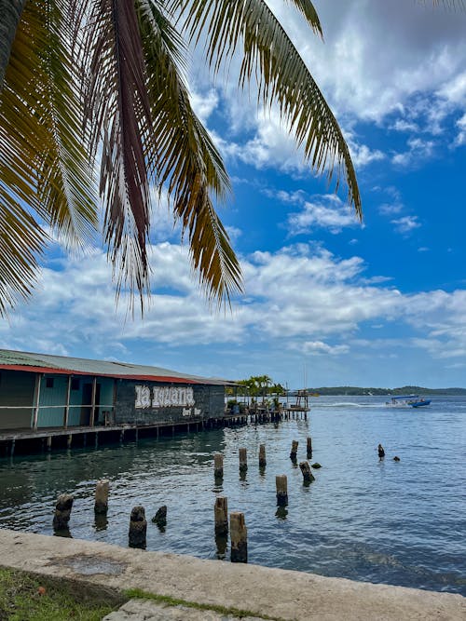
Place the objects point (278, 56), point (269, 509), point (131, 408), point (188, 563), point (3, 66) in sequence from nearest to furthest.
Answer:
1. point (3, 66)
2. point (278, 56)
3. point (188, 563)
4. point (269, 509)
5. point (131, 408)

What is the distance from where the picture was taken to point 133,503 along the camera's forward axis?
642 inches

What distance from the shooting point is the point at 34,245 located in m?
4.77

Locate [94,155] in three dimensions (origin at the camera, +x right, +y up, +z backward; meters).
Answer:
(-1.33, 1.49, -4.16)

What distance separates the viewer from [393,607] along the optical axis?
473 cm

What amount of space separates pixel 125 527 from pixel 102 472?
9.31 meters

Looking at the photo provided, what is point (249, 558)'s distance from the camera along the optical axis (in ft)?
38.3

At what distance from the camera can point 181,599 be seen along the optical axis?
4824 millimetres

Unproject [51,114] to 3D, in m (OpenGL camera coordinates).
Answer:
(-2.20, 2.38, -5.25)

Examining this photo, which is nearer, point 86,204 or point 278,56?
point 278,56

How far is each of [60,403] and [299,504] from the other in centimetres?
1912

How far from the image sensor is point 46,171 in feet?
18.6

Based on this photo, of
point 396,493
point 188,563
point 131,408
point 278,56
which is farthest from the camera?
point 131,408

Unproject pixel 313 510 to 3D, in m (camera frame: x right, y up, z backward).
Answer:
(3.05, -7.58, -16.39)

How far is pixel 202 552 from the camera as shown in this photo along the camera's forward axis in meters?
11.8

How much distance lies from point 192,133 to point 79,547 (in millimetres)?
6363

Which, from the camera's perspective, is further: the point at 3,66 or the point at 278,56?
the point at 278,56

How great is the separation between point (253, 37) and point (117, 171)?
2.60 meters

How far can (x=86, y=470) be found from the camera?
22.3m

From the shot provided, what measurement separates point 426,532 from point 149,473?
13241 mm

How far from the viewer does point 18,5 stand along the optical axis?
3.52 meters

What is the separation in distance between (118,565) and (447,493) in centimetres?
1893

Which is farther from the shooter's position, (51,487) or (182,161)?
(51,487)
